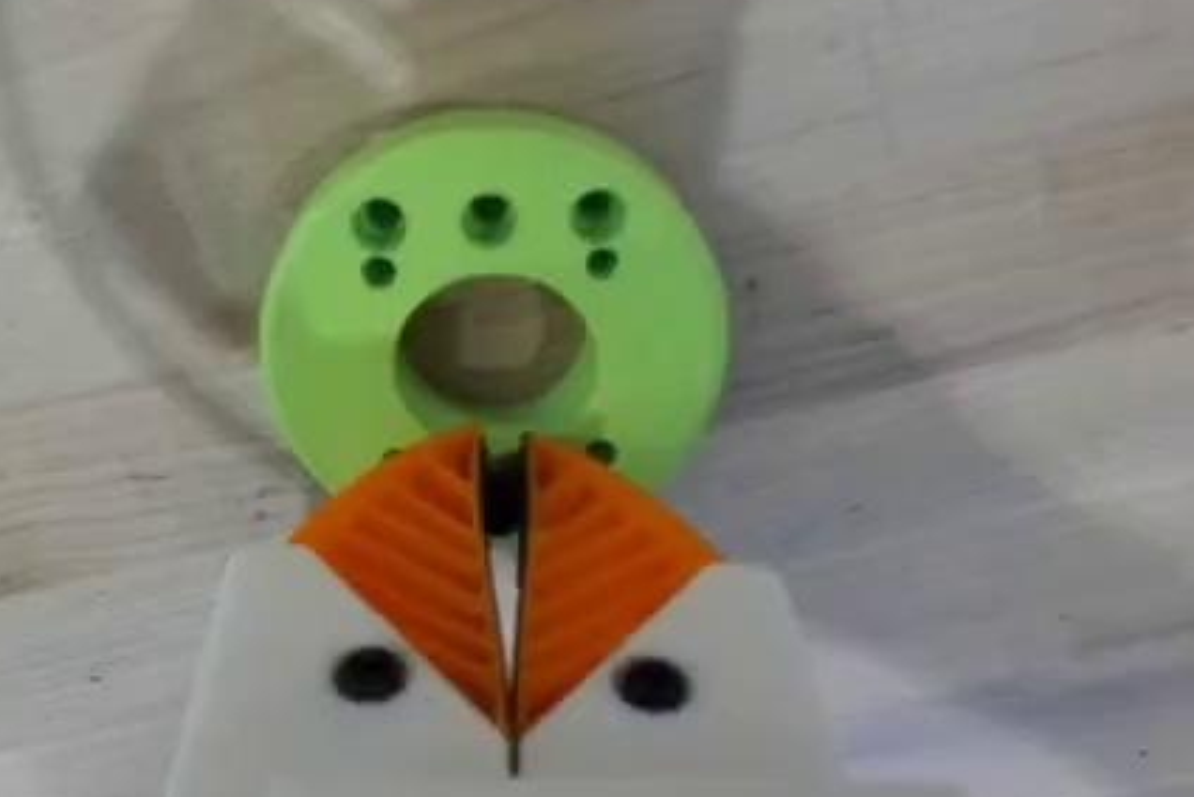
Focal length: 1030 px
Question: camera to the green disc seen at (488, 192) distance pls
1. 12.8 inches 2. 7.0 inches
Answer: 2. 7.0 inches

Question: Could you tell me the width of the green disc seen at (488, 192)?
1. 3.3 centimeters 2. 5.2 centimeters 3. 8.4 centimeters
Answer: 3. 8.4 centimeters

